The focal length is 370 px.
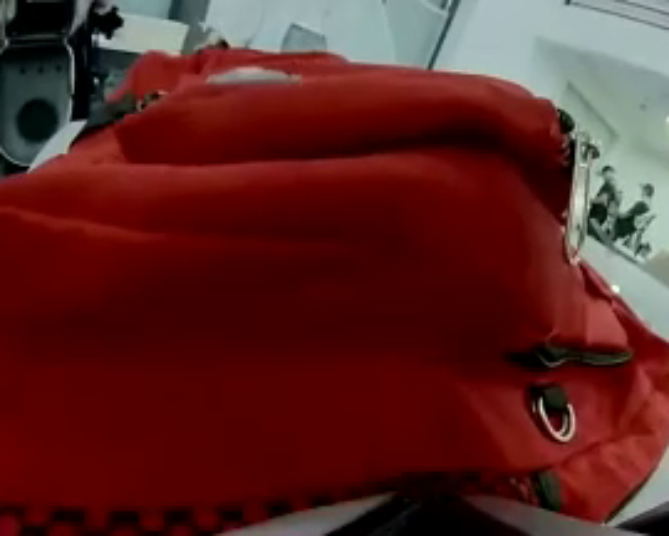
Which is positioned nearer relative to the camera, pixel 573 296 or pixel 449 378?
pixel 449 378

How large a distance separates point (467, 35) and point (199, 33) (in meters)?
2.473

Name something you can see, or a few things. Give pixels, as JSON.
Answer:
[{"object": "backpack", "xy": [251, 326]}]

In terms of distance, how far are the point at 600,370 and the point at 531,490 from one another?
14.2 centimetres

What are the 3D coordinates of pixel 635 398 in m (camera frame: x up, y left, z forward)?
(-0.079, -0.184, 0.175)

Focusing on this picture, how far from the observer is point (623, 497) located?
0.366ft

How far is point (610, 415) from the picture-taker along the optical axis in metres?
0.165

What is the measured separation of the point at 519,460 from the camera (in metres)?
0.098

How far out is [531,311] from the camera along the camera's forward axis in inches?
3.69

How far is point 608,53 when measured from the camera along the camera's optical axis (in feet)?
10.329

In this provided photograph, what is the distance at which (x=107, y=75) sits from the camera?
177.5cm

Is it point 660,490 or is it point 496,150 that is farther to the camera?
point 660,490

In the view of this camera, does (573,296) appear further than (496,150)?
Yes

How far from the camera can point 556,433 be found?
0.457 feet

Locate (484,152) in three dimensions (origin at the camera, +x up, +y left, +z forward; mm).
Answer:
(28, -34, 82)

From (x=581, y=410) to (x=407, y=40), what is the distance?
418.2 centimetres

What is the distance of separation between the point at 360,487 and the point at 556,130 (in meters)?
0.113

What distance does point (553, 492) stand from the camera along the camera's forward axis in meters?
0.102
